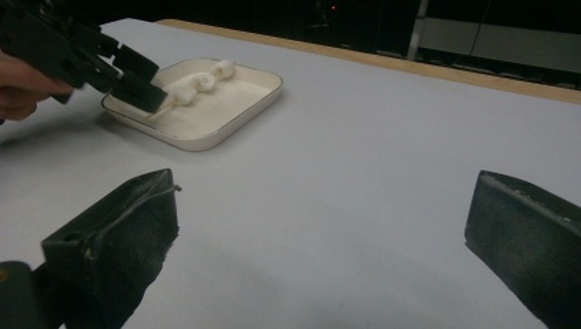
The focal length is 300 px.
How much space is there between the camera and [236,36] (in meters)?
0.581

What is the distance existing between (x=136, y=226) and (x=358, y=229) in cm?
15.4

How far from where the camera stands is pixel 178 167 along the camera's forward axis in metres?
0.246

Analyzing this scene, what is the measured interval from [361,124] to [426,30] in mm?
1561

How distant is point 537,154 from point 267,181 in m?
0.230

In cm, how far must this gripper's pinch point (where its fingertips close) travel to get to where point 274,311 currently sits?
8.4

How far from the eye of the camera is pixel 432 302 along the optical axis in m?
0.157

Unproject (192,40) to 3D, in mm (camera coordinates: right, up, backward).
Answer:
(-166, 211, -505)

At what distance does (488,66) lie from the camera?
1556mm

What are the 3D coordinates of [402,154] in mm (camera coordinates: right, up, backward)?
(96, 9, -255)

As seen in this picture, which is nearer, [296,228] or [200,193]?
[296,228]

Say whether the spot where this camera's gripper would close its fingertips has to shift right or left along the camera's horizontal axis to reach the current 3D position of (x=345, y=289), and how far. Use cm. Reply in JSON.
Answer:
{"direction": "right", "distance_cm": 2.2}

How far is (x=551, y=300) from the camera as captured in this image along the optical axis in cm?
6.6

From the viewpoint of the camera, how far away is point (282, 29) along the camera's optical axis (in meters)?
1.692

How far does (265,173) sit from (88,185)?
138mm

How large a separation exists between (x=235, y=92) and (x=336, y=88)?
0.119 m

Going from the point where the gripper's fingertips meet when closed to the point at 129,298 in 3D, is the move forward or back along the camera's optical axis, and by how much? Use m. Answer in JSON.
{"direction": "back", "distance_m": 0.048}

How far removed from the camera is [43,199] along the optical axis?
22.0 centimetres

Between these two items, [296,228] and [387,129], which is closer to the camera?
[296,228]

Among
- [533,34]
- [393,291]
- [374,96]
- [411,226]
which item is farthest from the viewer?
[533,34]

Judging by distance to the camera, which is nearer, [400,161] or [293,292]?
[293,292]

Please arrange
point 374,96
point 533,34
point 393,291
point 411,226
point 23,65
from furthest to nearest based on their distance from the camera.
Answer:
1. point 533,34
2. point 374,96
3. point 23,65
4. point 411,226
5. point 393,291

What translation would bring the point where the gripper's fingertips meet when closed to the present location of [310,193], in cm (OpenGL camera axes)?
(0.6, -1.5, -10.8)

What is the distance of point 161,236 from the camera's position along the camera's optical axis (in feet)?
0.249

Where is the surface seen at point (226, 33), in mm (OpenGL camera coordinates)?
(-126, 261, -592)

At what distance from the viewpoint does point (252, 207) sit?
0.692 ft

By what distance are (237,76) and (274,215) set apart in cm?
22.4
